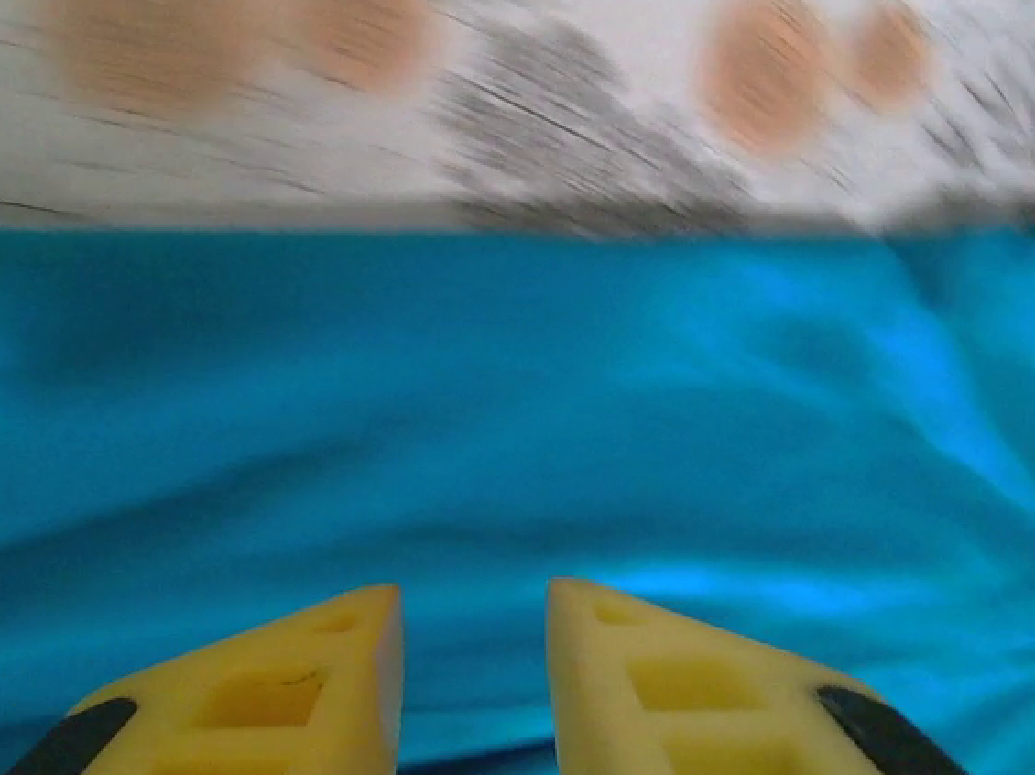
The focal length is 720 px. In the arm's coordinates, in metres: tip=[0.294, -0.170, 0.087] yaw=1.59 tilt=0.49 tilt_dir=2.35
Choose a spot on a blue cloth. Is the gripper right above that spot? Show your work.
Blue cloth: pixel (457, 413)
Spot straight below the gripper: (361, 479)
Error right in the picture ≈ 0.022 m
Error up in the picture ≈ 0.014 m
Picture right, in the arm's axes = (cos(yaw), sin(yaw)) = (cos(1.59), sin(1.59)) = (-0.019, 1.000)
Picture up, in the arm's axes = (-sin(yaw), cos(yaw)) = (-1.000, -0.019)
Move = error right × picture right + error up × picture up = 0.022 × (-0.019, 1.000) + 0.014 × (-1.000, -0.019) = (-0.014, 0.022) m
Target = tip + move = (0.294, -0.170) + (-0.014, 0.022) = (0.280, -0.148) m
Distance to move = √((-0.014)² + 0.022²) = 0.026 m
Lined up (within 0.02 m)? 0.026 ≥ 0.02, so no
